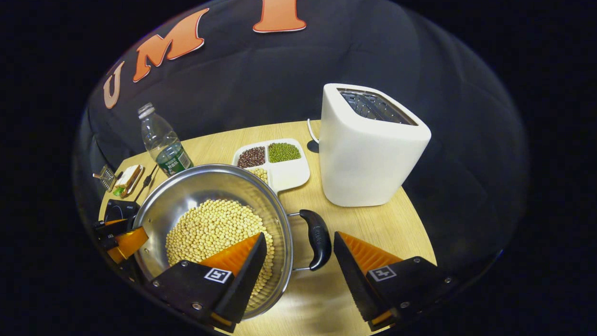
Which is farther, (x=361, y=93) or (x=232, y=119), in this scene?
(x=232, y=119)

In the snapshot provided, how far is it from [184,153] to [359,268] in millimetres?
289

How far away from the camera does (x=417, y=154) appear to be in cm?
13.5

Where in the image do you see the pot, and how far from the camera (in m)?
(201, 195), 0.224 m

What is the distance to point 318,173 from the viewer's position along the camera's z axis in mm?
286

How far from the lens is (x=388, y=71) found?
0.342 metres

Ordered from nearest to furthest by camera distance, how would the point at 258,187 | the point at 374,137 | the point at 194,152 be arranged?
the point at 374,137, the point at 258,187, the point at 194,152

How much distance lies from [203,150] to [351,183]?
39.2 cm

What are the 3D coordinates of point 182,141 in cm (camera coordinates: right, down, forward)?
(-41.6, -11.1, 42.8)

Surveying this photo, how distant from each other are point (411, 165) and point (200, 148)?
485 millimetres

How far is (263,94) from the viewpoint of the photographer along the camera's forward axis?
40.9 cm

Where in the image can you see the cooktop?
(119,208)

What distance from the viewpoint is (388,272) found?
0.056 m

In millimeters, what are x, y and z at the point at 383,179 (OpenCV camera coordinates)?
(105, 15, 167)

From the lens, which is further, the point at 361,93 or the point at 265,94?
the point at 265,94

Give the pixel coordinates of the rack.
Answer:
[105,176]

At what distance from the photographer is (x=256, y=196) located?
0.200 metres

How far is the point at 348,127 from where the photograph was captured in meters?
0.131

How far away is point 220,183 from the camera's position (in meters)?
0.221

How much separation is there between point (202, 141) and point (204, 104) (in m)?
0.148
